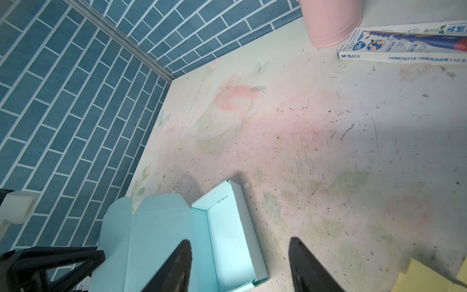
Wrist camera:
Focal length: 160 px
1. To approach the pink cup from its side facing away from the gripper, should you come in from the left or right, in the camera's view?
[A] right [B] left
A
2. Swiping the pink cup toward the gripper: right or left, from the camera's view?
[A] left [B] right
A
